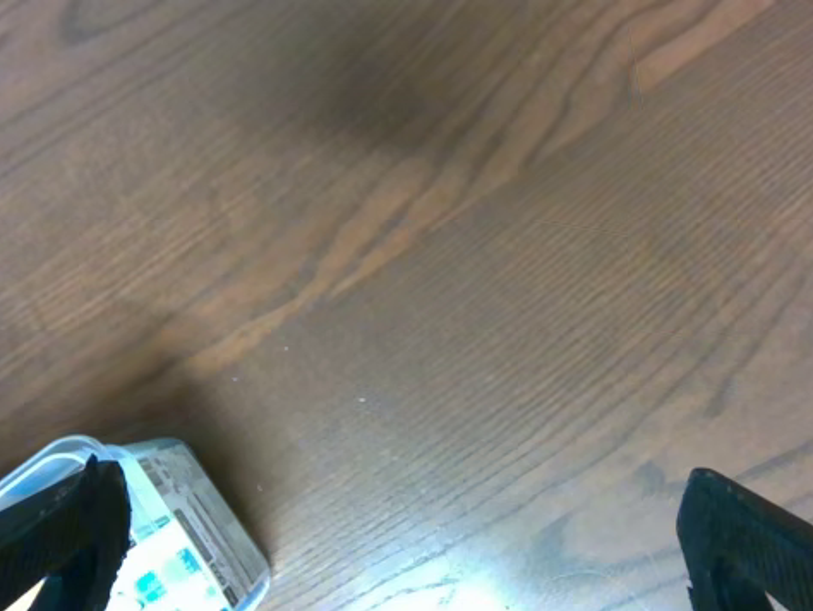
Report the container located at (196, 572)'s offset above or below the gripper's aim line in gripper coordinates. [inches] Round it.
For the arm to point straight at the container located at (196, 572), its up/down shift in gripper coordinates is 6 inches down.
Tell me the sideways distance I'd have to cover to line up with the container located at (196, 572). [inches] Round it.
The arm's lateral step to align the jaws with the container located at (196, 572) is 4 inches left.
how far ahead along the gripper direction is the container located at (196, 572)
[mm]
The forward distance from the fingertips along the tool axis to the container located at (196, 572) is 123 millimetres.
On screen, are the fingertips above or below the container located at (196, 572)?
In the 2D image, the fingertips are above the container located at (196, 572).
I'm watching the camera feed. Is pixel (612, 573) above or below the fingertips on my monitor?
In the picture, pixel (612, 573) is below the fingertips.
